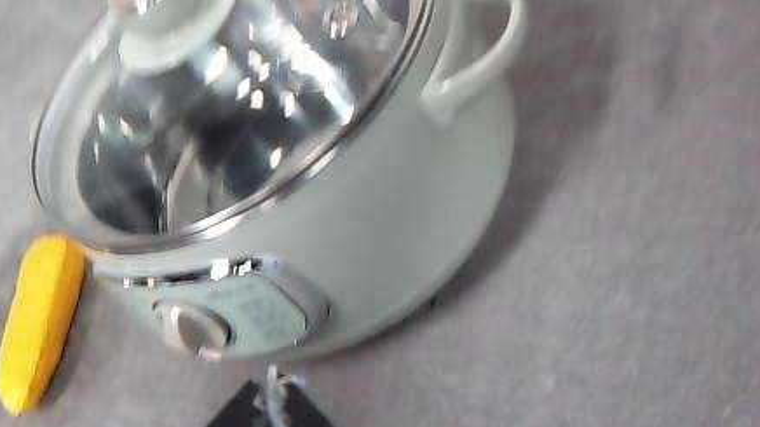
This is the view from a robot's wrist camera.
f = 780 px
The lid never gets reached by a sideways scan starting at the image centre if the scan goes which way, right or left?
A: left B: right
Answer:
B
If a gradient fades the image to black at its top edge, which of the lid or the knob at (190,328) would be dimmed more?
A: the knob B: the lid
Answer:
B
